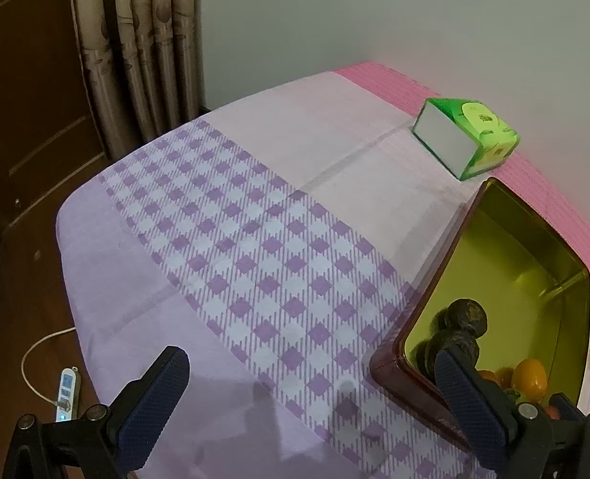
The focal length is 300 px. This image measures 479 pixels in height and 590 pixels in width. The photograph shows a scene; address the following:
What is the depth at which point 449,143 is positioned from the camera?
311 mm

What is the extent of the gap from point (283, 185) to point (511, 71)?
438 mm

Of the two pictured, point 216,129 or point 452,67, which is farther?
point 452,67

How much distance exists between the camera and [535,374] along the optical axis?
15.9 cm

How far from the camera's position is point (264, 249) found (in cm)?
23.2

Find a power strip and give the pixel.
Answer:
[66,386]

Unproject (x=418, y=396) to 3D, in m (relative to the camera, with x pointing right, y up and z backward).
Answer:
(0.076, -0.096, -0.152)

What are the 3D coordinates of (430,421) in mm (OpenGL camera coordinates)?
(96, -130, -165)

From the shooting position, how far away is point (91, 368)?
0.526 ft

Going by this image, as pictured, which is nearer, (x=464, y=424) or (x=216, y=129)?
(x=464, y=424)

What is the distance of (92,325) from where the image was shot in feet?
0.585

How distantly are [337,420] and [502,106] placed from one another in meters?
0.533

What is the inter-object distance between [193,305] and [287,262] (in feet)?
0.256

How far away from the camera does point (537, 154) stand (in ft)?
1.224

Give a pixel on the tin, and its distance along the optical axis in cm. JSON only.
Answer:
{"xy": [520, 269], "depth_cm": 25.3}

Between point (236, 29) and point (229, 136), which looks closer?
point (229, 136)

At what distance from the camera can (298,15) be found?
55.3 centimetres

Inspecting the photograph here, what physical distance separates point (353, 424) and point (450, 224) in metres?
0.215

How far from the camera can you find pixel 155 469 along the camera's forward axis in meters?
0.131
